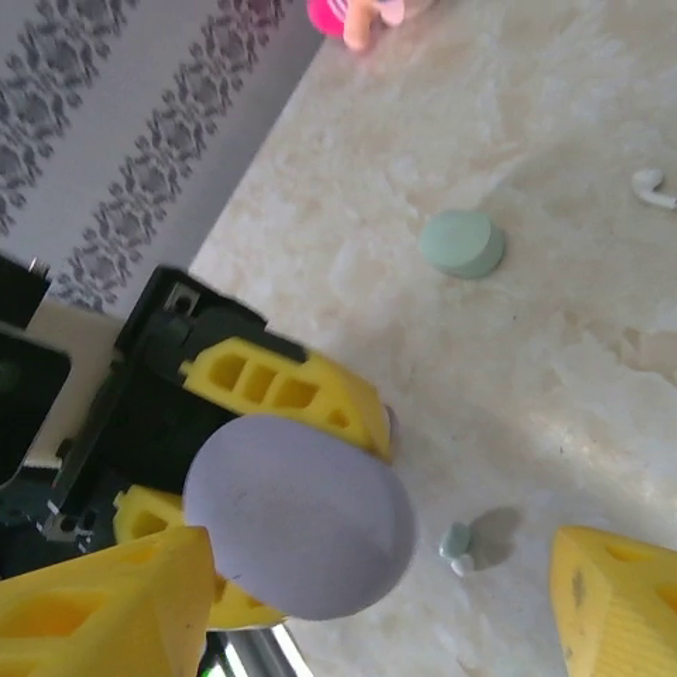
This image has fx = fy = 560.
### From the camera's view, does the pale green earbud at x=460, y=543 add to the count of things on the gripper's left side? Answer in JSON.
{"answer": "no"}

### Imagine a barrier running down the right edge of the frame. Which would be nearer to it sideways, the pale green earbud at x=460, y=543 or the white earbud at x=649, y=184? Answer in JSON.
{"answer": "the white earbud"}

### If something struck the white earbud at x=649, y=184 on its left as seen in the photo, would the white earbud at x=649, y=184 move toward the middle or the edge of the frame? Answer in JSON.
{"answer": "the edge"}

